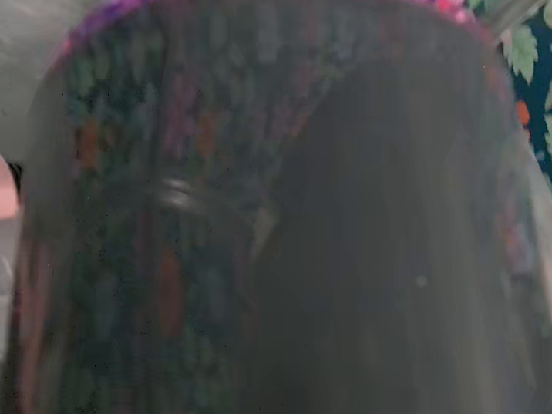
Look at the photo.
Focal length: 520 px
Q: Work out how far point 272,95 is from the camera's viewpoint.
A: About 5.9 centimeters
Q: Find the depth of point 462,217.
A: About 6.0 centimeters
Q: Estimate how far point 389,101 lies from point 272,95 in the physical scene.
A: About 1.4 centimeters
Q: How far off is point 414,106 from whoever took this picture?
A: About 6.1 centimeters
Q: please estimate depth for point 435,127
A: About 6.2 centimeters
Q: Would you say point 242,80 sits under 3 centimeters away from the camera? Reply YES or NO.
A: NO
